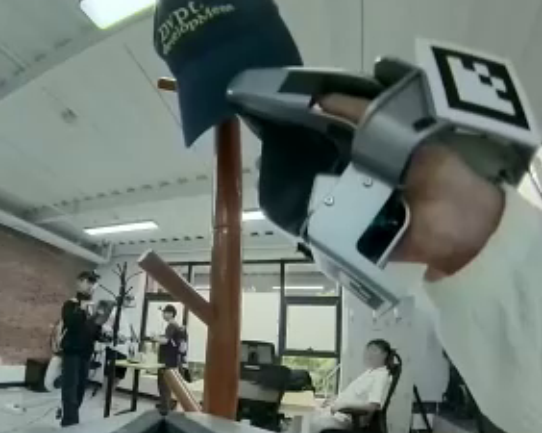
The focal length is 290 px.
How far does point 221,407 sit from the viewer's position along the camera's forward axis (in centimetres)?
21.2

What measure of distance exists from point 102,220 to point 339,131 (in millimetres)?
4122

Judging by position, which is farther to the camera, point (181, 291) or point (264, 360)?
point (264, 360)

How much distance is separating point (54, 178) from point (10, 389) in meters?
3.007

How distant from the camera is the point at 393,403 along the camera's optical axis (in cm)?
317.5

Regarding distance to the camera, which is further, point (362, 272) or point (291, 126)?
point (291, 126)

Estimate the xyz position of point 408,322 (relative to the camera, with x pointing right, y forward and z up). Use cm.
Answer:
(177.7, 359.8, -122.0)

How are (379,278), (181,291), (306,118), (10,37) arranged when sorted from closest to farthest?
(379,278) < (306,118) < (181,291) < (10,37)

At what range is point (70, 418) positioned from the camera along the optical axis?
1661 mm

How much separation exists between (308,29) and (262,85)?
1802mm

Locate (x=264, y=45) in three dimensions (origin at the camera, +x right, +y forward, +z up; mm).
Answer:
(2, 232, 138)

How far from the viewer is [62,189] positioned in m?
2.908

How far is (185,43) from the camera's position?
22.9cm

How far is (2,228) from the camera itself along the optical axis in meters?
2.822

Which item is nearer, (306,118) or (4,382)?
(306,118)

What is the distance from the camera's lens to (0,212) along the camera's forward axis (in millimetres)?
2565

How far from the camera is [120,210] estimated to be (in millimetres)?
3293

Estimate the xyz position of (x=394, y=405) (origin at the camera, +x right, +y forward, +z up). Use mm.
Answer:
(1648, 3164, -2111)

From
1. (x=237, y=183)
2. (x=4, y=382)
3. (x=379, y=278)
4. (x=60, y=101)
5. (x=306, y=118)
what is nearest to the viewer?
(x=379, y=278)

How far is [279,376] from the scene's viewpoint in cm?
160.2

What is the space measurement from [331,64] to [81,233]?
13.237 ft

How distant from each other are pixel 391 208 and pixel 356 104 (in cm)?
6.5

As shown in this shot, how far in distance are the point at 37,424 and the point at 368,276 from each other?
10.684 ft
